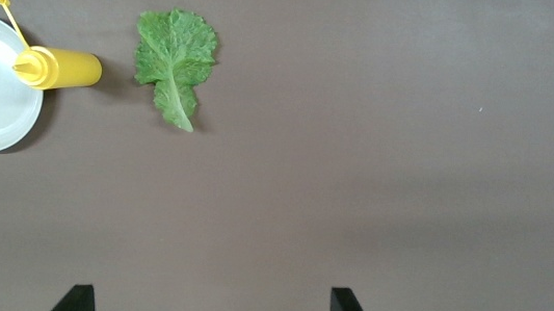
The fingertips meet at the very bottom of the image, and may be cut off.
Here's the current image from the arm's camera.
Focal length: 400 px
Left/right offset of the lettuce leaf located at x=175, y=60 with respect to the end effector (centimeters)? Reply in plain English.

The lateral move that lines the hand up with the lettuce leaf located at x=175, y=60 is 7.9 cm left.

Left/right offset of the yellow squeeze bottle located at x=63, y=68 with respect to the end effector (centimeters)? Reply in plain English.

The lateral move that lines the hand up with the yellow squeeze bottle located at x=63, y=68 is 19.4 cm left.

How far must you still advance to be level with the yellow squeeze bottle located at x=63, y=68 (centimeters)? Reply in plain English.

Ignoring sideways offset, the yellow squeeze bottle located at x=63, y=68 is ahead of the fingertips along the gripper's pointing direction by 31.9 cm.

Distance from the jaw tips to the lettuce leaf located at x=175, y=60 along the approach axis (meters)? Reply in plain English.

Depth-wise, along the approach, the lettuce leaf located at x=175, y=60 lies in front of the fingers by 0.411 m.

